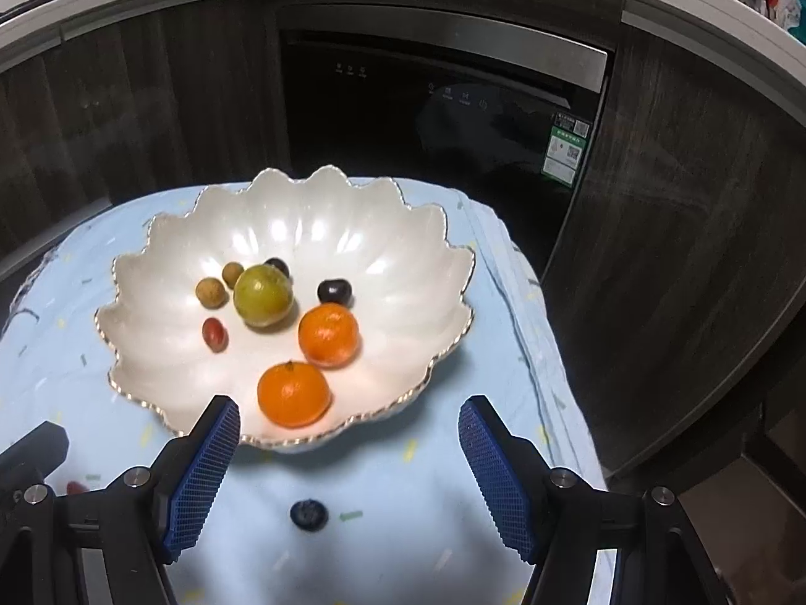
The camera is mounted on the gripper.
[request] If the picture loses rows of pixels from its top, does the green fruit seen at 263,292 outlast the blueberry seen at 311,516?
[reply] No.
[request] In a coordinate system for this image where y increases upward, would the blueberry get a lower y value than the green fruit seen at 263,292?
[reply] Yes.
